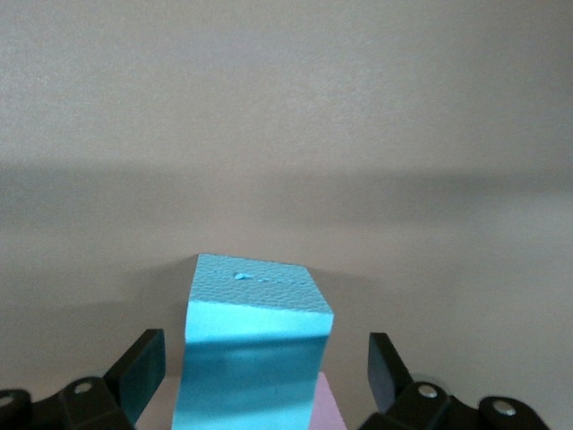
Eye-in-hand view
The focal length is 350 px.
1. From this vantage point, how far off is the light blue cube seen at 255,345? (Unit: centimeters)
13.7 cm.
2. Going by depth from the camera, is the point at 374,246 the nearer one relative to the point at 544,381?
Yep.
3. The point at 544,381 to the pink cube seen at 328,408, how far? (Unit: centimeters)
Roughly 17.5 cm in a straight line.
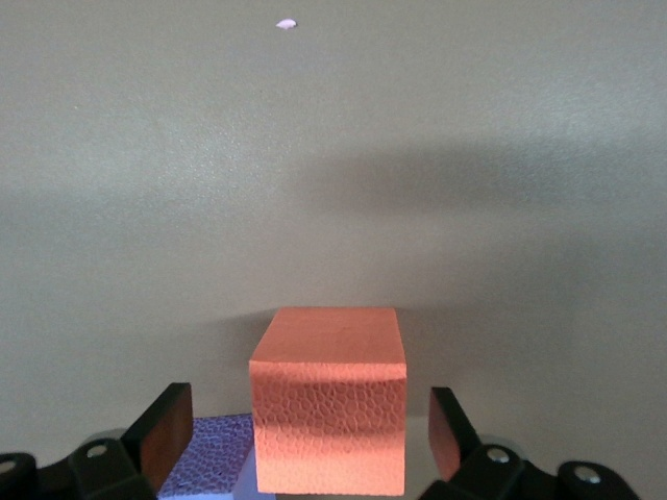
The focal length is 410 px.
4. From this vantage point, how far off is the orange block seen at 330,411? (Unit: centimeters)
15.8 cm.
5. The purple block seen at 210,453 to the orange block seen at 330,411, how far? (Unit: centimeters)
Roughly 8.3 cm in a straight line.
